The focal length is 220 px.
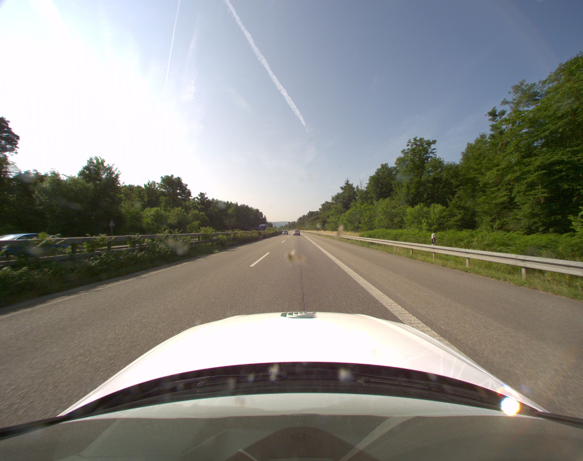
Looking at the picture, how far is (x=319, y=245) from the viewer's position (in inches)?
868

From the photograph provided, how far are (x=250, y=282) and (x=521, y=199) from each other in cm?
2243

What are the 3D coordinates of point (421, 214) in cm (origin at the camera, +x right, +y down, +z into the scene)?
(1548, -182, 2683)

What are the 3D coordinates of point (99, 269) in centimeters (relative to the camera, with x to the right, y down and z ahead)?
(-636, 127, 708)

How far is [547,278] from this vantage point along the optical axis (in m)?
5.51

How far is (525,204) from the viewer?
20.2 m

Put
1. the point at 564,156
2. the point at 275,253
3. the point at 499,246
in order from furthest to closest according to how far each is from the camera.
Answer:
the point at 564,156, the point at 275,253, the point at 499,246

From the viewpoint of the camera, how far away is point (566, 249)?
663cm

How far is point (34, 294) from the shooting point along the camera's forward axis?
526cm

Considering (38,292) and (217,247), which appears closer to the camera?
(38,292)

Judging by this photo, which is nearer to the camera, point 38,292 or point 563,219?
point 38,292

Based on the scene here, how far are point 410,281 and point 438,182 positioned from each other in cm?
5908

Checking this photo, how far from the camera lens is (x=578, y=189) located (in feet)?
57.8

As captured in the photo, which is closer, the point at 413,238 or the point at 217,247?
the point at 413,238

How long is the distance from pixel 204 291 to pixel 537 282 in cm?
839

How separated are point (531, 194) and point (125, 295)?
27501 millimetres

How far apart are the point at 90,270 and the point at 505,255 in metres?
12.8

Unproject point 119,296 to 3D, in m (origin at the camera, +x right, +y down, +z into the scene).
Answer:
(-4.15, 1.57, 5.13)

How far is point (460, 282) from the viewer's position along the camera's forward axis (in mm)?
6131

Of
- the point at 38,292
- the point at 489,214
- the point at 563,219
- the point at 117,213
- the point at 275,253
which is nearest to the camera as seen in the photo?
the point at 38,292

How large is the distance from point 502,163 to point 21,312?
28.7m

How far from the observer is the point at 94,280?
681 cm

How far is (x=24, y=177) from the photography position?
109 feet
